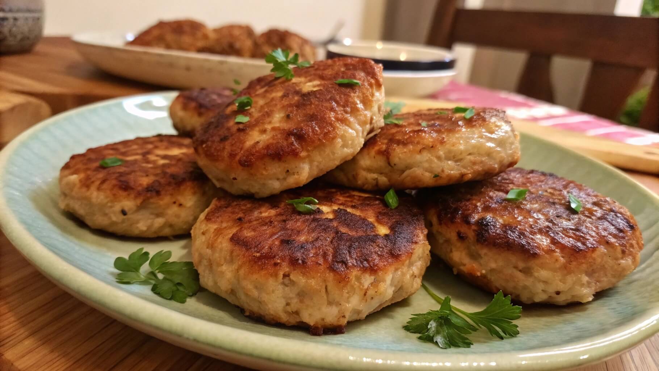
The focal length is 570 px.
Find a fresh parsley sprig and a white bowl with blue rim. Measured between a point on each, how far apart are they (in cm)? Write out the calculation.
Fresh parsley sprig: pixel (459, 327), depth ≈ 18.6 cm
White bowl with blue rim: pixel (402, 64), depth ≈ 46.1 cm
Offset in the image plane ≈ 14.6 cm
Depth offset = 46.1 - 18.6 = 27.5 cm
Distance = √(offset in the image plane² + depth offset²) = √(14.6² + 27.5²) = 31.1 cm
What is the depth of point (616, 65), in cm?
60.3
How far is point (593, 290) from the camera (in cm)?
20.5
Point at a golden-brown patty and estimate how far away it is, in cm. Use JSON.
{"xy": [310, 255], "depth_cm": 18.9}
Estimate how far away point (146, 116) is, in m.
0.35
